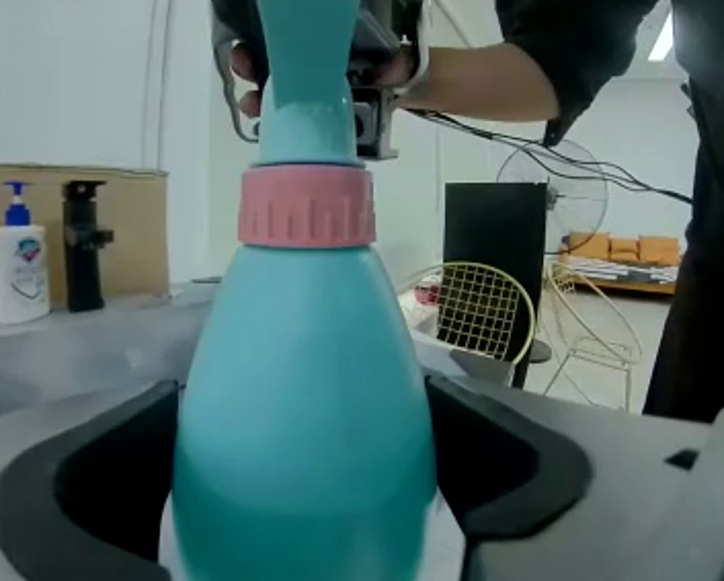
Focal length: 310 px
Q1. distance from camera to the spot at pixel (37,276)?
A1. approx. 25.8 centimeters

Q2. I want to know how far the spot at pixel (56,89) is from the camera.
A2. approx. 26.9 centimeters

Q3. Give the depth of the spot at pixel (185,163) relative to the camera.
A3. approx. 48.0 centimeters

